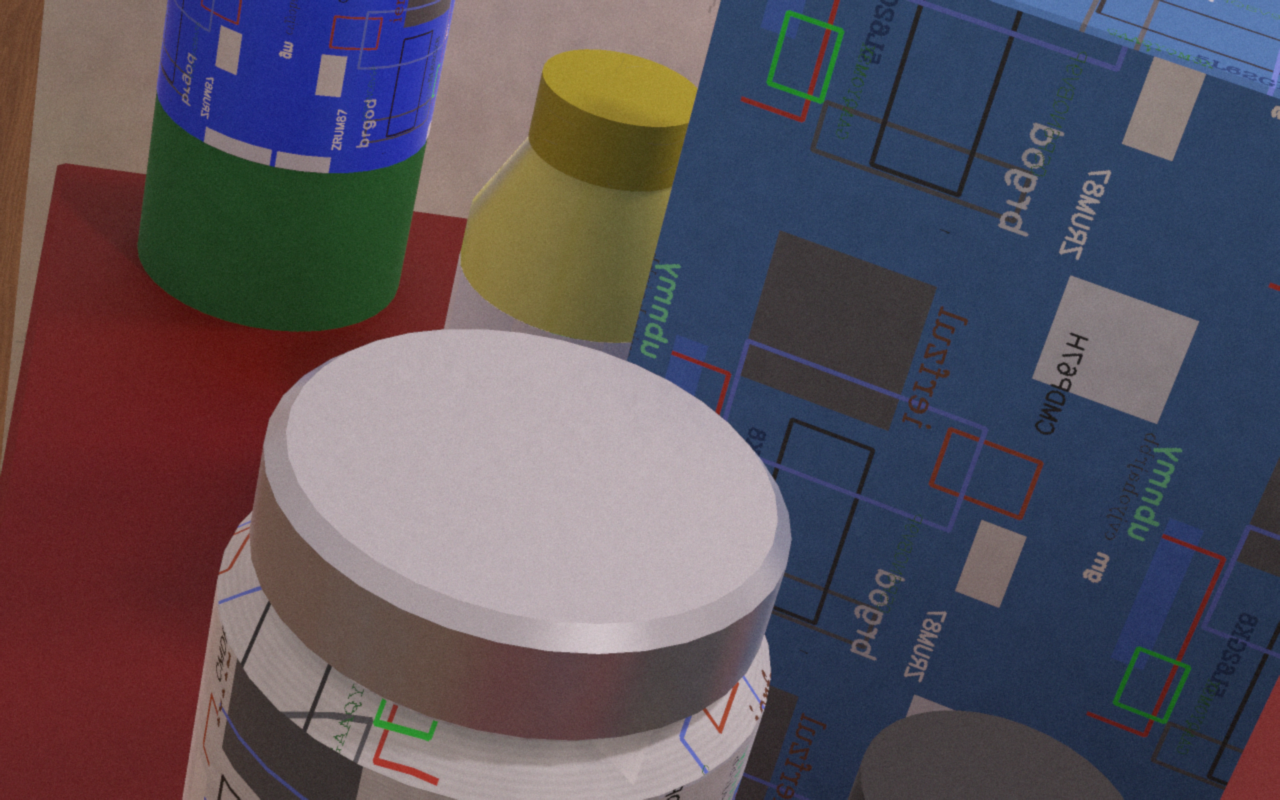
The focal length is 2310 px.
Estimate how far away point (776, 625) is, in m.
0.346
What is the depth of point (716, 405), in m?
0.332
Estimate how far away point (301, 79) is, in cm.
47.6
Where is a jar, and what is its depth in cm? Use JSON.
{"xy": [491, 585], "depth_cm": 22.1}
